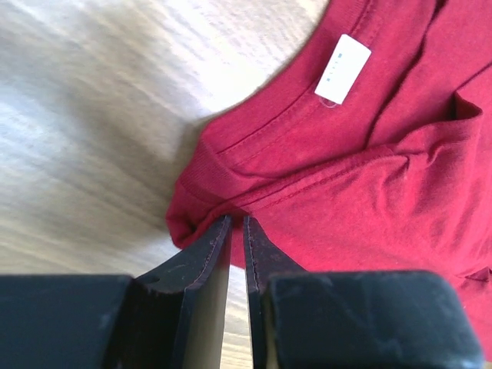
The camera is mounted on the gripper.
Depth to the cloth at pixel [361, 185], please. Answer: 17 cm or so.
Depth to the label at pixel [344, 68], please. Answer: 14 cm or so.
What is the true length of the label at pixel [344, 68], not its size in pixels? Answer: Maybe 3 cm.
